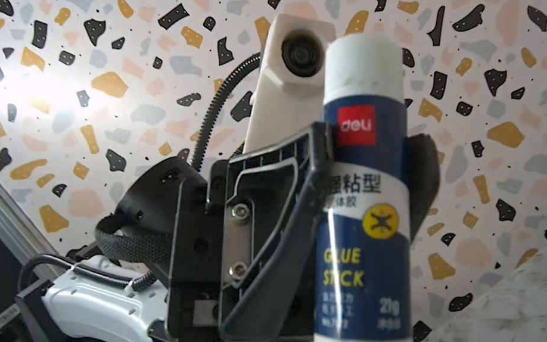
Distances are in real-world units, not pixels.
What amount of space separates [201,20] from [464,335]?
2.156 feet

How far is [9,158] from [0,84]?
125 millimetres

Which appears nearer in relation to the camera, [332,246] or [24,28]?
[332,246]

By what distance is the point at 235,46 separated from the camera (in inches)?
28.67

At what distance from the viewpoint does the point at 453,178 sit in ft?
2.25

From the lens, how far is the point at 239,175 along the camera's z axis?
15.7 centimetres

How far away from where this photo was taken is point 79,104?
2.542 feet

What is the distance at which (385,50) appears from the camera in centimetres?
10.6

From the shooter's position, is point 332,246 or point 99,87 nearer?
point 332,246

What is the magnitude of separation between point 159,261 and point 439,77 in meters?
0.59

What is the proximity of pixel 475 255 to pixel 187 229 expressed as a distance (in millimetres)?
672

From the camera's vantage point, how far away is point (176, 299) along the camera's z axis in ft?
0.54

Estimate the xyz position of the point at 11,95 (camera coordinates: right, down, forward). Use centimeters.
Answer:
(-46.0, -12.7, 78.7)

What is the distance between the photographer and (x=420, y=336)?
0.72 metres

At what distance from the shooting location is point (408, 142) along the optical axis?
0.11 m

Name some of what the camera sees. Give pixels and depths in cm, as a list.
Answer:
- blue-and-white glue stick (364, 254): 9.5 cm

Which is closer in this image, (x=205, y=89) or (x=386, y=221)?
(x=386, y=221)

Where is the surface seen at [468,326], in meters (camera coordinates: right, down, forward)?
(0.305, 0.227, 0.593)
